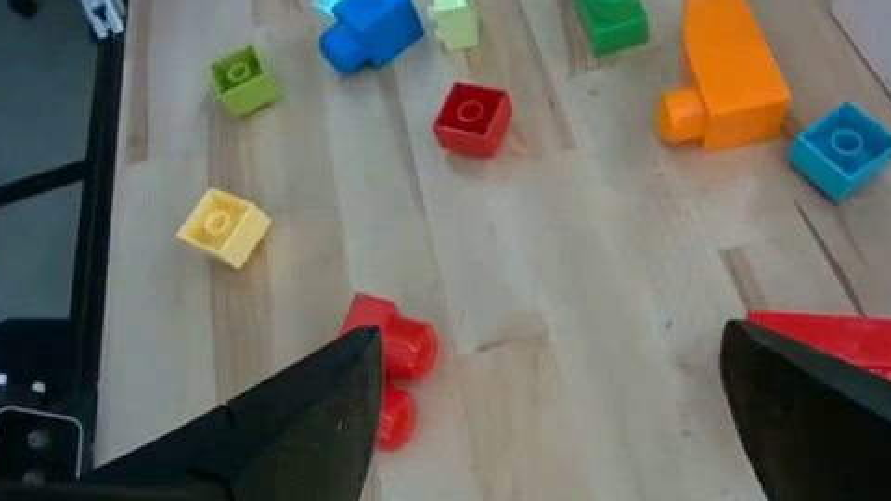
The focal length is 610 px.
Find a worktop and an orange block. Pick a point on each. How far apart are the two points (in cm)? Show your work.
Worktop: at (568, 240), depth ≈ 30.0 cm
Orange block: at (730, 54), depth ≈ 29.4 cm
Gap across the image ≈ 12.0 cm
Depth gap = 30.0 − 29.4 = 0.6 cm
Straight-line distance = √(gap across the image² + depth gap²) = √(12.0² + 0.6²) = 12.0 cm
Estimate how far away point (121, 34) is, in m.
0.437
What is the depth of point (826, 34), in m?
0.328
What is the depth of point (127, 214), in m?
0.357
